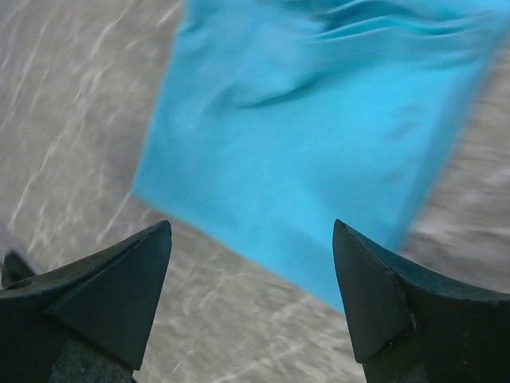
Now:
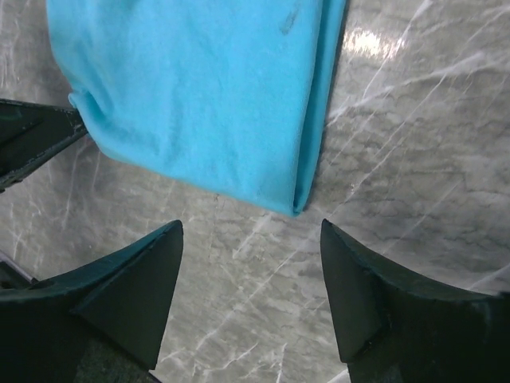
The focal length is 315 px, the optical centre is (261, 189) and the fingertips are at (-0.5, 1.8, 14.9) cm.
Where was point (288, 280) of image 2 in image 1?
[322, 351]
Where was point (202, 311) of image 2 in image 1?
[226, 355]
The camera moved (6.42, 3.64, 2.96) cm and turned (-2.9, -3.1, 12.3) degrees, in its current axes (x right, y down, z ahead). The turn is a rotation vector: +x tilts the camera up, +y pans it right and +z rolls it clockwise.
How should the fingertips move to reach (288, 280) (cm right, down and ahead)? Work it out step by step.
In image 1: (322, 351)
Lens distortion: small
With the camera's turn undone = (322, 351) rotated by (2.9, 3.1, -12.3) degrees = (369, 315)
Parallax in x = 369 - 288 = 81 px
Pixels from centre = 369 - 261 = 108 px
Depth = (focal length · move right - pixels from centre · move ahead) / parallax = (315 · 6.42 - 108 · 2.96) / 81 = (2022.3 - 319.68) / 81 = 1702.62 / 81 = 21.0 cm
Right of the camera = (x - centre x) · depth / focal length = (288 - 261) · 21.0 / 315 = 1.8 cm
Down from the camera = (y - centre y) · depth / focal length = (280 - 189) · 21.0 / 315 = 6.1 cm
From the fingertips = (right, down, depth) - fingertips = (1.8, 6.1, 21.0) - (-0.5, 1.8, 14.9) = (2.3, 4.3, 6.1) cm
Between the fingers? no
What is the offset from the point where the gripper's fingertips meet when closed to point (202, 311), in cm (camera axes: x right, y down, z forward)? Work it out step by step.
In image 1: (226, 355)
Lens distortion: small
With the camera's turn undone = (226, 355) rotated by (2.9, 3.1, -12.3) degrees = (277, 337)
Parallax in x = 277 - 202 = 75 px
Pixels from centre = 277 - 261 = 16 px
Depth = (focal length · move right - pixels from centre · move ahead) / parallax = (315 · 6.42 - 16 · 2.96) / 75 = (2022.3 - 47.36) / 75 = 1974.94 / 75 = 26.3 cm
Right of the camera = (x - centre x) · depth / focal length = (202 - 261) · 26.3 / 315 = -4.9 cm
Down from the camera = (y - centre y) · depth / focal length = (311 - 189) · 26.3 / 315 = 10.2 cm
From the fingertips = (right, down, depth) - fingertips = (-4.9, 10.2, 26.3) - (-0.5, 1.8, 14.9) = (-4.4, 8.4, 11.4) cm
Between the fingers? no
